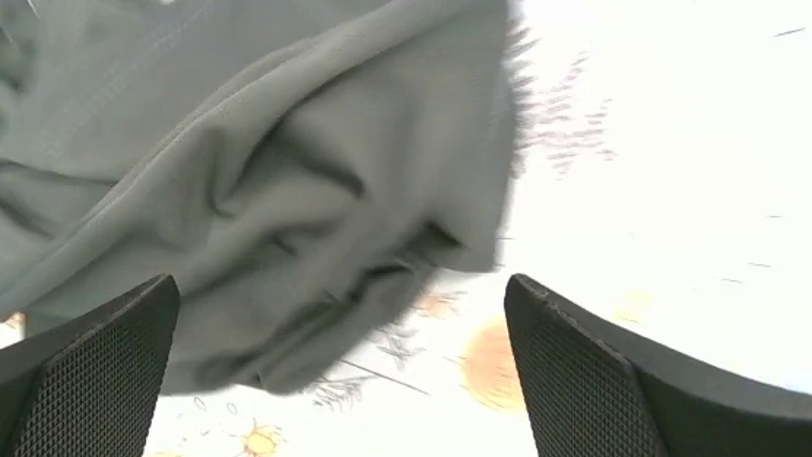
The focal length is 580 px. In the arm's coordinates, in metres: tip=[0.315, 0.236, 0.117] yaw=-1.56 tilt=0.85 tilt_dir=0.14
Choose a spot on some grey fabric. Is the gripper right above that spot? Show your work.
Grey fabric: pixel (284, 136)
Going straight down, the gripper lands at: (358, 270)
Gap right in the image ≈ -0.018 m
Gap up in the image ≈ 0.040 m
Image right, in the arm's axes = (cos(yaw), sin(yaw)) = (cos(-1.56), sin(-1.56)) = (0.011, -1.000)
Image up, in the arm's axes = (-sin(yaw), cos(yaw)) = (1.000, 0.011)
Move = gap right * image right + gap up * image up = -0.018 * (0.011, -1.000) + 0.040 * (1.000, 0.011) = (0.040, 0.018) m
Target = tip + move = (0.315, 0.236) + (0.040, 0.018) = (0.355, 0.254) m
Distance to move = sqrt(0.040^2 + 0.018^2) = 0.044 m
Lined up (within 0.02 m)? 0.044 >= 0.02, so no
